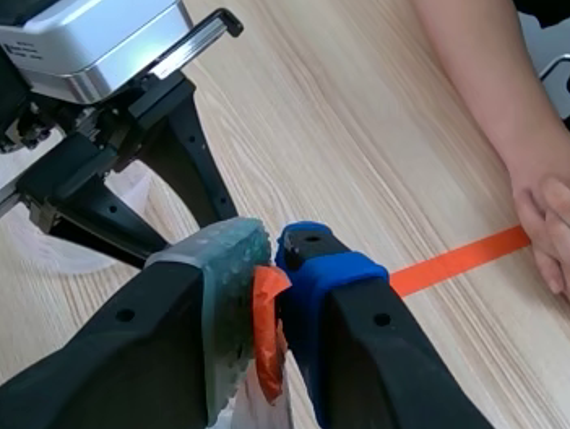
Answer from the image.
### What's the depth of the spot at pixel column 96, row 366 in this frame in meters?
0.076 m

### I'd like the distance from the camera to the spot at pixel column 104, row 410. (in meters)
0.077 m

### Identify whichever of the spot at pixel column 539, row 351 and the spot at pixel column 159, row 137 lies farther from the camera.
The spot at pixel column 539, row 351

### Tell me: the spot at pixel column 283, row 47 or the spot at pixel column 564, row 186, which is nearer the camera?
The spot at pixel column 564, row 186

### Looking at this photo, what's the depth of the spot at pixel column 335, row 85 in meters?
0.568 m

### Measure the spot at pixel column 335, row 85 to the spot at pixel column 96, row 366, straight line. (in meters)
0.514 m

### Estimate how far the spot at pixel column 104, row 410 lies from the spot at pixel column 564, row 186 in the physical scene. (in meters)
0.451 m

